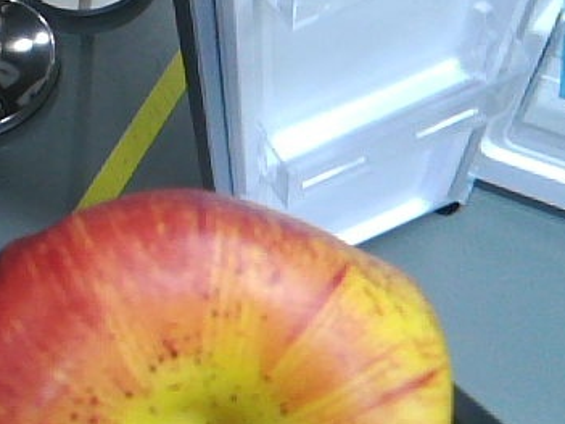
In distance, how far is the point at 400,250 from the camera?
1.248 metres

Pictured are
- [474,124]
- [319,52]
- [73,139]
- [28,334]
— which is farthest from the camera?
[73,139]

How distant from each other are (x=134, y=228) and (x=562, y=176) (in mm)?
1197

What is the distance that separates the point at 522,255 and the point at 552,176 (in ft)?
0.411

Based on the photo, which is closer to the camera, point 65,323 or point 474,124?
point 65,323

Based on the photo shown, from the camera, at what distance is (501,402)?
1.133 metres

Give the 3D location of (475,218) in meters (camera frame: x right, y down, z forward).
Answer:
(0.297, 0.010, 1.277)

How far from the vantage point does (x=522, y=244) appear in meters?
1.255

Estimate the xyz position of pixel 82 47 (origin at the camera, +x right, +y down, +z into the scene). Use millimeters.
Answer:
(-372, -308, 1463)

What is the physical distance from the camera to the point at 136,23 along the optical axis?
1491 mm

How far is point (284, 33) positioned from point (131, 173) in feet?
2.228

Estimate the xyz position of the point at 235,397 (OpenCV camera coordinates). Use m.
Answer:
(-0.006, 0.022, 0.095)

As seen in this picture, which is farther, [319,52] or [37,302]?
[319,52]

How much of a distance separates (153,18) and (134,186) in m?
0.362

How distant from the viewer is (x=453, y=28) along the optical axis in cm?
83.8

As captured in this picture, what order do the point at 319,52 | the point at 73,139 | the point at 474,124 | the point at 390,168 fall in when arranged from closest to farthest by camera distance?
the point at 319,52 → the point at 474,124 → the point at 390,168 → the point at 73,139

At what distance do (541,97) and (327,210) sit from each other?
33.4cm

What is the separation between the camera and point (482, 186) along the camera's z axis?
4.294 ft

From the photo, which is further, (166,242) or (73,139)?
(73,139)

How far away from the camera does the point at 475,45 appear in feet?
2.835

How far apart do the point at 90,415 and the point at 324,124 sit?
2.505 feet

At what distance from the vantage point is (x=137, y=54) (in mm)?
1452

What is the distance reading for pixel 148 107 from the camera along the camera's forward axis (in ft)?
4.566
